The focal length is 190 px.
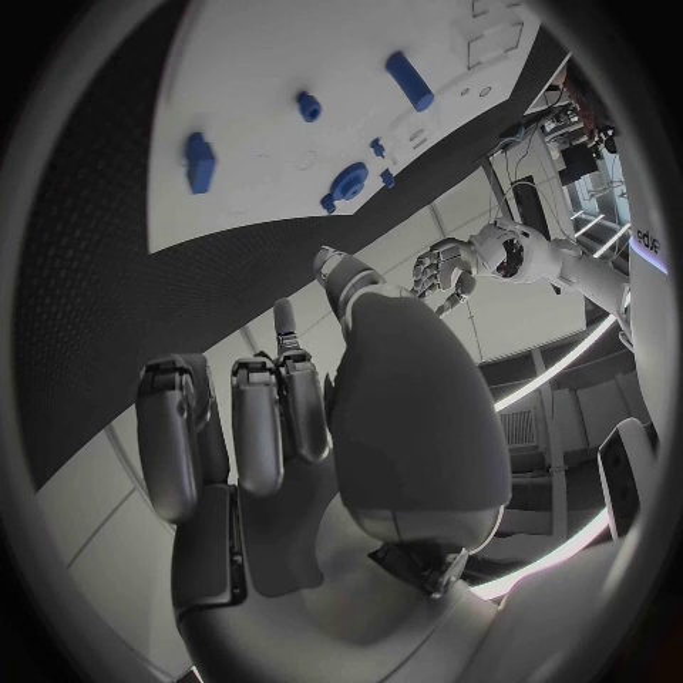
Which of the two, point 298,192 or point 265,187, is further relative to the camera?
point 298,192

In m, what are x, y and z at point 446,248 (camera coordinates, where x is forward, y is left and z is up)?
(0.346, -0.230, 0.155)

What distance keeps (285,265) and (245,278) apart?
0.137m

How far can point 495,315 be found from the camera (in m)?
1.154

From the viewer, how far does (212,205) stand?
134 mm

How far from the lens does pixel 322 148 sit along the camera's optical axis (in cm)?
15.8

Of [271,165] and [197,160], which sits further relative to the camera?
[271,165]

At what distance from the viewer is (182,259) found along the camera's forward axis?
17.3 centimetres

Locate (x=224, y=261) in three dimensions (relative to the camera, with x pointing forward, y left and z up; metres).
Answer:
(0.248, 0.167, 0.095)

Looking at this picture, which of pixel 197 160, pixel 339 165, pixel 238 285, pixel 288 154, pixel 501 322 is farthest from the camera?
pixel 501 322

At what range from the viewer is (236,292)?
39.7 centimetres

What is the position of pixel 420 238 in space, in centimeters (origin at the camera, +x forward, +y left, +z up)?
(125.0, -61.4, 59.9)

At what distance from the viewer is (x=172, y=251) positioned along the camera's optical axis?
0.149 metres

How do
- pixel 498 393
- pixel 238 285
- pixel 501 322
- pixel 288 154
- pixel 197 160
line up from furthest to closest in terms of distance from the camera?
pixel 498 393 > pixel 501 322 > pixel 238 285 > pixel 288 154 > pixel 197 160

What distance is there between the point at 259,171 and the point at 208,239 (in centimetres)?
9.4

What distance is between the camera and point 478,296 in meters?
1.180

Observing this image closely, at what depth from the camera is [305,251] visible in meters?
0.475

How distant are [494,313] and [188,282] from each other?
1.691 metres

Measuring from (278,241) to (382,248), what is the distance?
1.229 metres

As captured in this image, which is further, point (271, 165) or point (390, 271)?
point (390, 271)

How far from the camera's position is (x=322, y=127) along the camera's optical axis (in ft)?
0.424

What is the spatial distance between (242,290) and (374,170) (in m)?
0.350

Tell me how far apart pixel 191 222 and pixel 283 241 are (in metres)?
0.214
